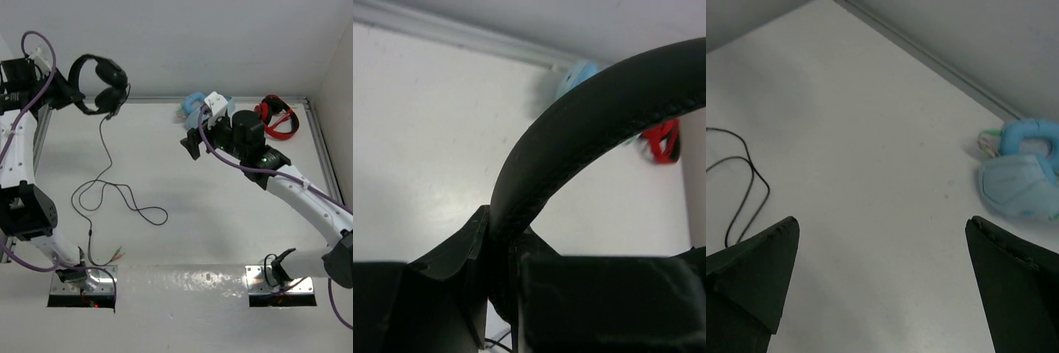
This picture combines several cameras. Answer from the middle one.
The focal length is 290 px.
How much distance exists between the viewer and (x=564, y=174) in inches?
3.48

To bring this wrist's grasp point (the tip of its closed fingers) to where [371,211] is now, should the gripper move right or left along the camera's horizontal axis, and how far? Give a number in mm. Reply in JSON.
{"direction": "left", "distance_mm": 205}

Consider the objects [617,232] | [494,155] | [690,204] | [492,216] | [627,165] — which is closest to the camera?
[492,216]

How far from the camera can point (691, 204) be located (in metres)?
0.957

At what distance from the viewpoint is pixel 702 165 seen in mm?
930

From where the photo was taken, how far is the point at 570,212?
0.609m

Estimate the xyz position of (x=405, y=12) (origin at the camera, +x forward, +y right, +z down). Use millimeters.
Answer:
(459, -204, -269)

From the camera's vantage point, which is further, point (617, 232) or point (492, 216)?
point (617, 232)

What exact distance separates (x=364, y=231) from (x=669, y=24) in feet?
2.342

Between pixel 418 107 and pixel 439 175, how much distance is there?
0.363ft

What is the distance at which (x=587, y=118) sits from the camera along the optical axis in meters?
0.085

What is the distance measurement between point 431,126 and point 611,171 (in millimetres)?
437

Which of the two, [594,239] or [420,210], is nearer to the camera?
[420,210]

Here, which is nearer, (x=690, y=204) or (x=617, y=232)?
(x=617, y=232)

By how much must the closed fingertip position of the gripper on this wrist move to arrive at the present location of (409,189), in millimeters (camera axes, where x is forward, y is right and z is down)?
(271, -164, 1)

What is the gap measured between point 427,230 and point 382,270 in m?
0.426

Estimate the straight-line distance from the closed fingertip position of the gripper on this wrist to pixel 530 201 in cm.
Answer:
5.7

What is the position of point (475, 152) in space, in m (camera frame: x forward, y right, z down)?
(0.491, -0.094, -0.041)

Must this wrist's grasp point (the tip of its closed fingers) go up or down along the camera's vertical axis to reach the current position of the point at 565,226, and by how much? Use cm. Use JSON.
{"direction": "down", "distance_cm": 8.4}

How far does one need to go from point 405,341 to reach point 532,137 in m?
0.074

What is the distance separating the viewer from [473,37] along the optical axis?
529 mm

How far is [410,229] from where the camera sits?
1.361 feet

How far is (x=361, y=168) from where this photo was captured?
0.384 metres

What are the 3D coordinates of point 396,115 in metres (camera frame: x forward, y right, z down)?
(0.419, -0.200, -0.092)

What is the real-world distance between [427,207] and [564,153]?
389 millimetres

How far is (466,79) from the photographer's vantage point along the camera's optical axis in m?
0.496

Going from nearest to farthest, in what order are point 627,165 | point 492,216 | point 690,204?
point 492,216, point 627,165, point 690,204
